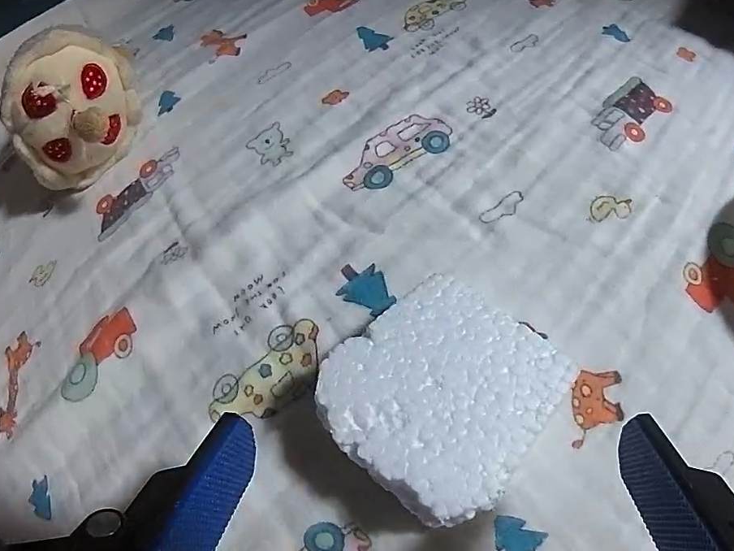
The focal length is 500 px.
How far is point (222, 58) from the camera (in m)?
0.267
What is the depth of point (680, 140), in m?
0.211
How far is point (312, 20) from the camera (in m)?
0.279
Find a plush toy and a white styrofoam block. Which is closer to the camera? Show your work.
Plush toy: at (70, 104), depth ≈ 17.8 cm
White styrofoam block: at (444, 394), depth ≈ 13.6 cm
Depths: 13.6 < 17.8
Closer: white styrofoam block
